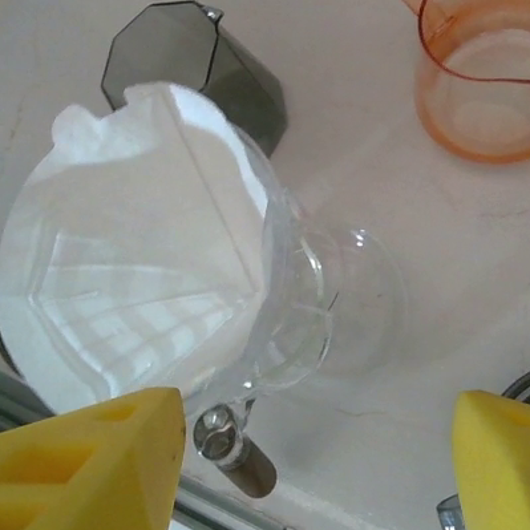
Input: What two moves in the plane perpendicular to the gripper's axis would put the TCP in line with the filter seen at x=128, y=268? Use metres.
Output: 0.071 m to the left, then 0.029 m down
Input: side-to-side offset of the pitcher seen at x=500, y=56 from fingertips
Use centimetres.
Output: 11.7 cm to the right
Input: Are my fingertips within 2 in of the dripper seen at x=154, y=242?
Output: no
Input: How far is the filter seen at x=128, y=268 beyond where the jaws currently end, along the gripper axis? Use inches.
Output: 3.8 in
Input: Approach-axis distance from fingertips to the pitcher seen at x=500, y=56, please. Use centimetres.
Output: 28.0 cm
